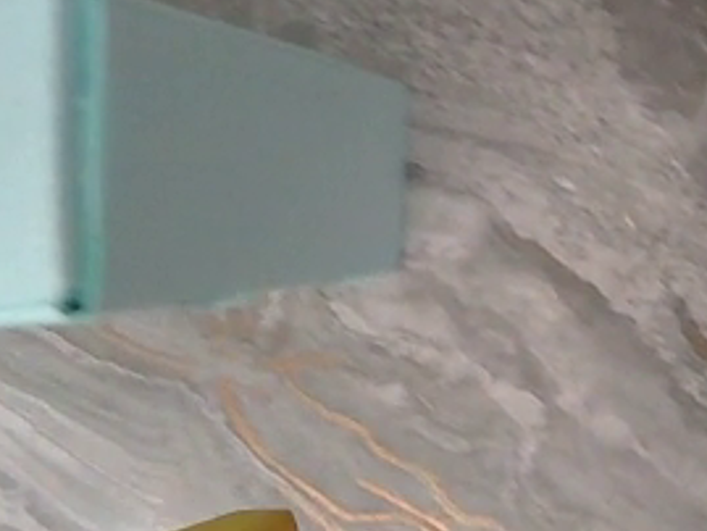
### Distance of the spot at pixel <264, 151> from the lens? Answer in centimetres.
Approximately 16.7cm.

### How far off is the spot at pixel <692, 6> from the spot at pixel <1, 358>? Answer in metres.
Roughly 0.182m.

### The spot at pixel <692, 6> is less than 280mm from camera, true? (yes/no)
yes

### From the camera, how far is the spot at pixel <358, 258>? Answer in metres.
Looks like 0.204m.

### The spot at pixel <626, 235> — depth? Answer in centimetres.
Maybe 20.3cm.

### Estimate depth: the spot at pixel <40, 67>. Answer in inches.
Close to 5.1in.

